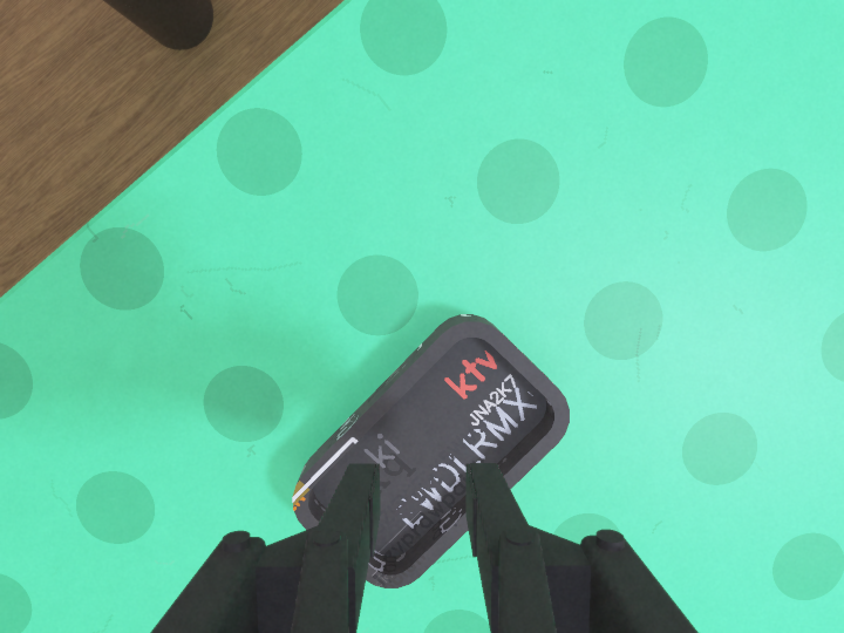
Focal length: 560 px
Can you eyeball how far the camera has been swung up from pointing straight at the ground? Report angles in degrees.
Roughly 9 degrees.

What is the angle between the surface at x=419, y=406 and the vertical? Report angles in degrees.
Roughly 90 degrees.

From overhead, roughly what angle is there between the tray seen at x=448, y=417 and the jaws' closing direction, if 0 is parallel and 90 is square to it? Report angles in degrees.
Roughly 46 degrees.

